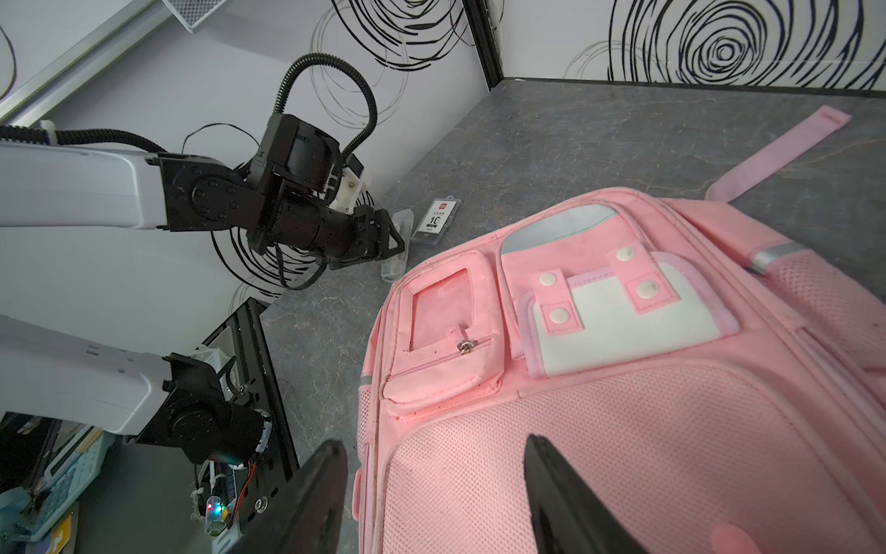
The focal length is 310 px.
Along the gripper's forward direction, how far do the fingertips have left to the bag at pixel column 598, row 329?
10.7 centimetres
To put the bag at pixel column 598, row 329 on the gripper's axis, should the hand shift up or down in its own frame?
Down
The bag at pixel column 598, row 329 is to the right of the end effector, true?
Yes
